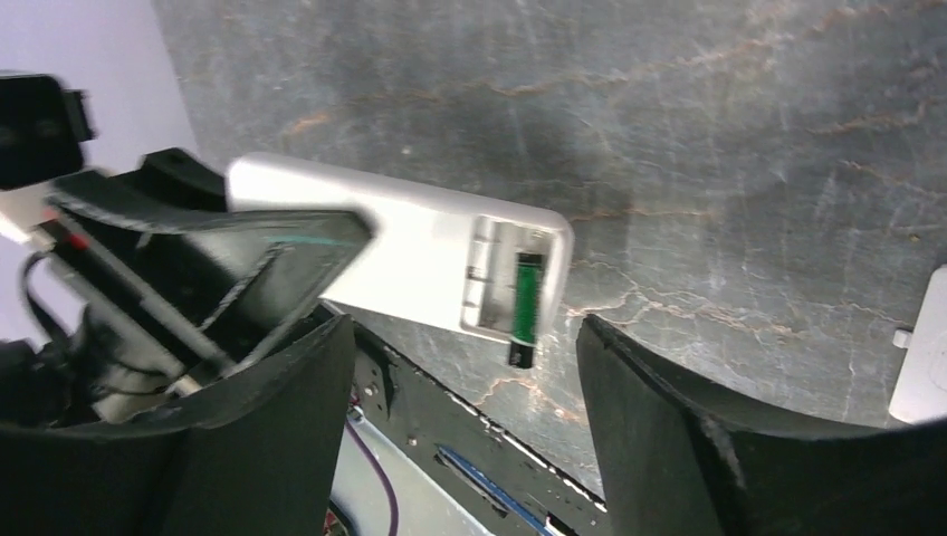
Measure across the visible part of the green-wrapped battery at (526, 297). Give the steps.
True size ≈ 3.4 cm
Endpoints: (523, 344), (530, 253)
Apparent size = √((530 − 523)² + (344 − 253)²) = 91 px
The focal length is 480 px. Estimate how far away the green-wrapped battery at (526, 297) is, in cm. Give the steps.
Depth = focal length × true size / apparent size = 480 × 3.4 / 91 = 17.9 cm
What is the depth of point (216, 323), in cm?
18.9
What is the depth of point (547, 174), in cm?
19.9
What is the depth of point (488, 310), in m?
0.184
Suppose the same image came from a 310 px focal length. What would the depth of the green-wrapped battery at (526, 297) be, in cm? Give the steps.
Depth = focal length × true size / apparent size = 310 × 3.4 / 91 = 11.6 cm
